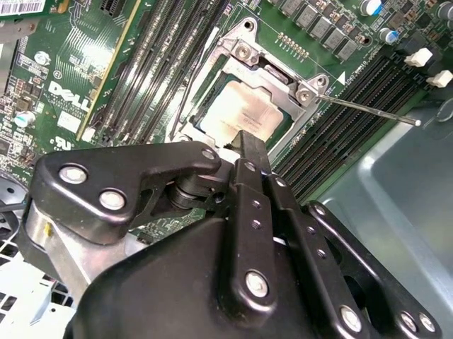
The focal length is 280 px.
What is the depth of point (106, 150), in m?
0.084
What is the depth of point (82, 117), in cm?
18.7
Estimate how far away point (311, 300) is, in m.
0.071
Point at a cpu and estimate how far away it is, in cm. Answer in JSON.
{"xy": [244, 109], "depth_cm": 17.6}
